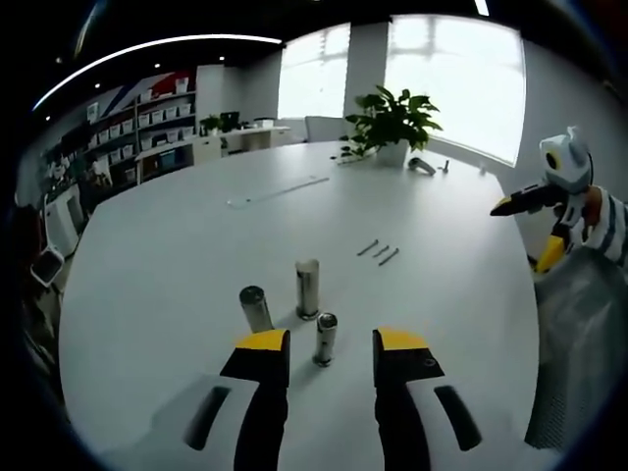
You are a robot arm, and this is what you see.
A string stretched from the small pin at (324, 340) to pixel (437, 155) would measure 187.4 cm.
The z-distance from the camera to the small pin at (324, 340) is 13.3 cm.
Between pixel (306, 392) and pixel (437, 155), the one that lies farther from the camera is pixel (437, 155).
The camera depth at pixel (279, 188) is 50.0 cm.
The range from the camera to pixel (323, 155) is 89.6 cm.
A string stretched from pixel (302, 270) to pixel (306, 392) would measure 10.4 cm.
In this image, the depth of pixel (302, 270) is roughly 16.8 cm.
